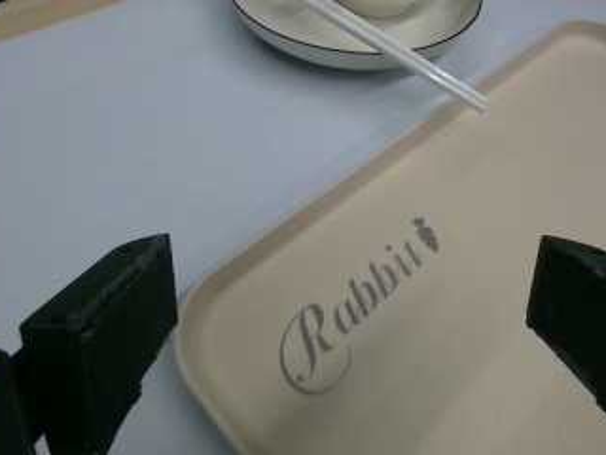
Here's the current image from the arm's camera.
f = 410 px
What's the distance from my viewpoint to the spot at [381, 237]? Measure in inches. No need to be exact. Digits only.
8
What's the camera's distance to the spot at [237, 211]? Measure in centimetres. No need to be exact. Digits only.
22
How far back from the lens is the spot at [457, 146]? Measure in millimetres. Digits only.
243
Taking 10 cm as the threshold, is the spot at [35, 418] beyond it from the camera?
no
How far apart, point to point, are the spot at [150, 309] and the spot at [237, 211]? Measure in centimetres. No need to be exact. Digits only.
14
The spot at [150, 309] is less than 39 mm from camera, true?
no
